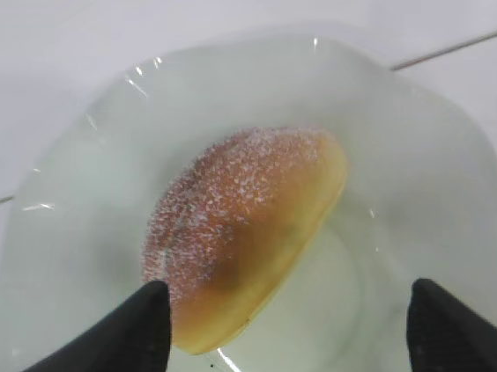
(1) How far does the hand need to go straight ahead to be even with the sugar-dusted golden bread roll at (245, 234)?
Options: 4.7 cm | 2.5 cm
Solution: 4.7 cm
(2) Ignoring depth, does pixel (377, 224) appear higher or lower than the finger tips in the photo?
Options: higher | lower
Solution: higher
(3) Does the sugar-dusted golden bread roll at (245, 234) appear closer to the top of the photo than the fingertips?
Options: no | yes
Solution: yes
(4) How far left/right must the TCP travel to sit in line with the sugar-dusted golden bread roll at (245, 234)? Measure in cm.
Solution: Left: 1.6 cm.
